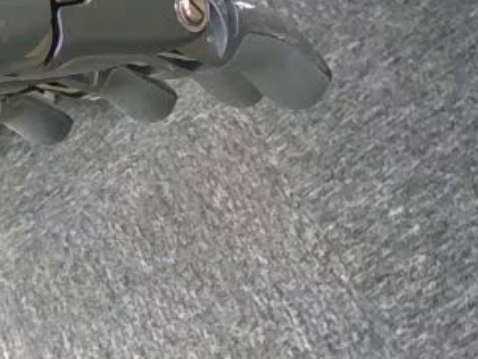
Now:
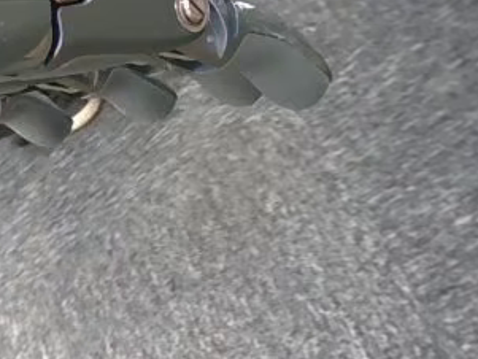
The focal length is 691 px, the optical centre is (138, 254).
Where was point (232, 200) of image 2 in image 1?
[182, 196]
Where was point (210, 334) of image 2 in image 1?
[162, 326]
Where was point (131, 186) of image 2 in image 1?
[85, 184]
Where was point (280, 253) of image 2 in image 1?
[227, 246]
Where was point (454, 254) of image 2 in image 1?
[388, 244]
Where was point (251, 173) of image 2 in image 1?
[199, 170]
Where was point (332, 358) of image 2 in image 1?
[276, 345]
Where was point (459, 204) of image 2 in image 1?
[393, 195]
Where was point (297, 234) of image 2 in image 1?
[243, 227]
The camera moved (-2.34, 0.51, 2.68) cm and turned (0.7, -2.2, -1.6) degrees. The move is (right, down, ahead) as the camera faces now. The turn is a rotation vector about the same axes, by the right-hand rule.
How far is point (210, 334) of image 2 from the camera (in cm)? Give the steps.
Same point in image 1: (162, 326)
Lens distortion: small
With the camera's turn undone = (162, 326) rotated by (-0.7, 2.2, 1.6) degrees = (187, 336)
Parallax in x = 187 - 210 = -23 px
Pixels from centre = 187 - 138 = 49 px
Depth = (focal length * move right - pixels from centre * move ahead) / parallax = (691 * (-2.34) - 49 * 2.68) / (-23) = (-1616.94 - 131.32) / (-23) = -1748.26 / (-23) = 76.0 cm
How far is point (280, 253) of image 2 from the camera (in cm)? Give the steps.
Same point in image 1: (227, 246)
Lens distortion: small
With the camera's turn undone = (227, 246) rotated by (-0.7, 2.2, 1.6) degrees = (254, 257)
Parallax in x = 254 - 280 = -26 px
Pixels from centre = 254 - 138 = 116 px
Depth = (focal length * move right - pixels from centre * move ahead) / parallax = (691 * (-2.34) - 116 * 2.68) / (-26) = (-1616.94 - 310.88) / (-26) = -1927.82 / (-26) = 74.1 cm
